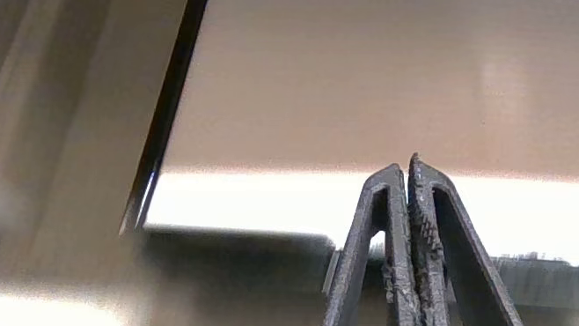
In this image, the depth of the lid located at (403, 62) is roughly 27.0 cm.
In the real scene, the surface at (487, 72) and the lid located at (403, 62) are separated by 4.0 cm, point to point.
In this image, the depth of the surface at (14, 4) is roughly 33.9 cm.
The camera sees the surface at (123, 127) at a depth of 35.1 cm.
Of the surface at (492, 129) and the surface at (200, 25), nearest the camera position is the surface at (492, 129).
The distance of the surface at (492, 129) from the surface at (200, 25) is about 15.6 cm.
A string stretched from the surface at (54, 144) to the surface at (339, 39) would measure 17.5 cm.
